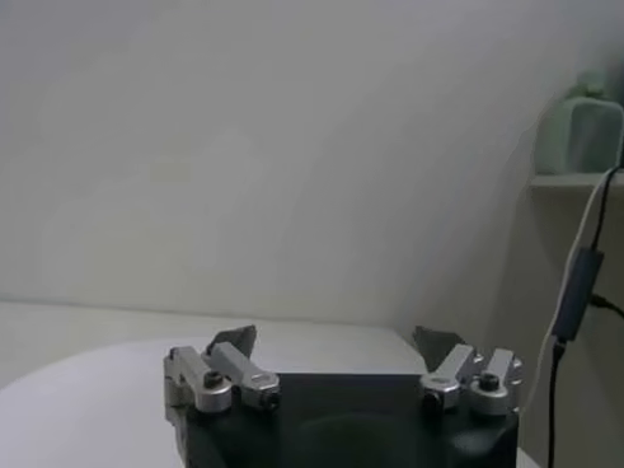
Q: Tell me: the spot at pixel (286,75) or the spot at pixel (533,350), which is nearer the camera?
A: The spot at pixel (286,75)
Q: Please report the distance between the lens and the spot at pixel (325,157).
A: 653 millimetres
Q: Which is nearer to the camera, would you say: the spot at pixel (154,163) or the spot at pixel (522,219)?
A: The spot at pixel (154,163)
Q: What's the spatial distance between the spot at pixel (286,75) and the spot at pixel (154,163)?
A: 234 millimetres
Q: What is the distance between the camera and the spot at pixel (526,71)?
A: 702 millimetres
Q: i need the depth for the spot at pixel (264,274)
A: 658 millimetres
